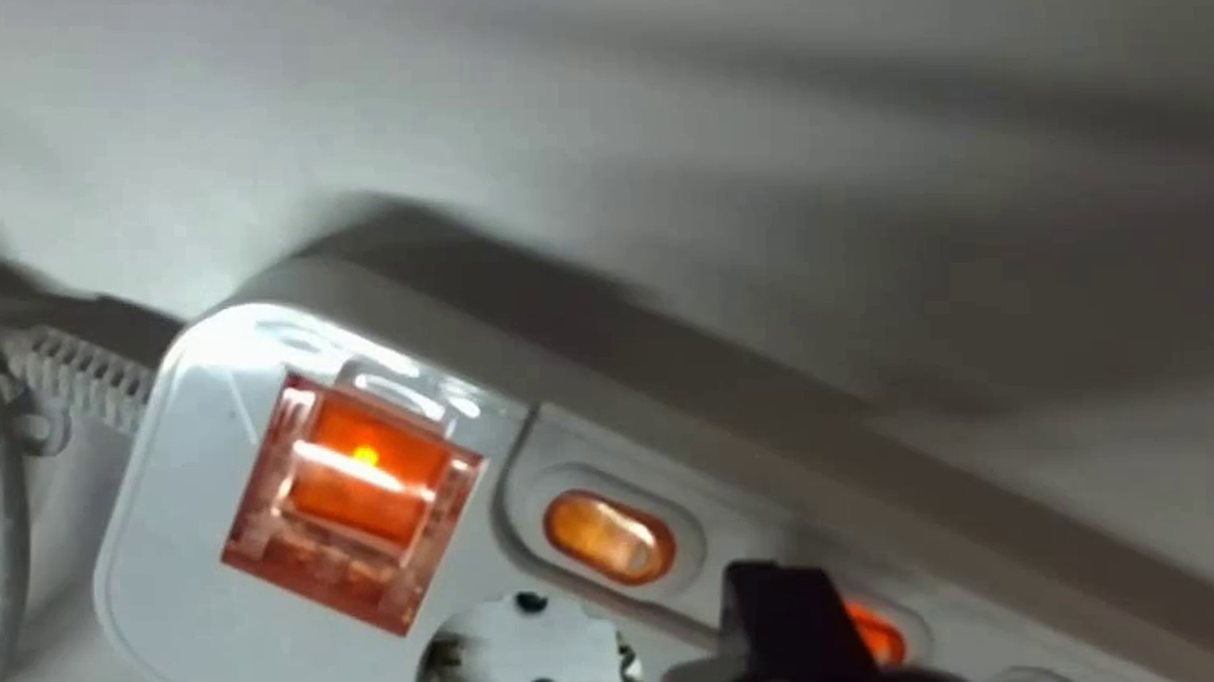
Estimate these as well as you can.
Set the gripper width for the large switch: how wide is it? Tell me briefly. About 3.3 cm, judging by the image.
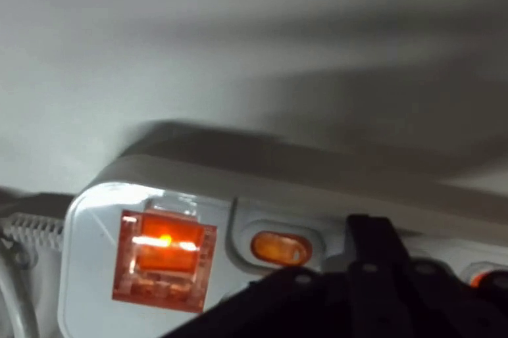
Set the gripper width for the large red main switch: how wide is it? Tell me briefly. About 3.3 cm, judging by the image.
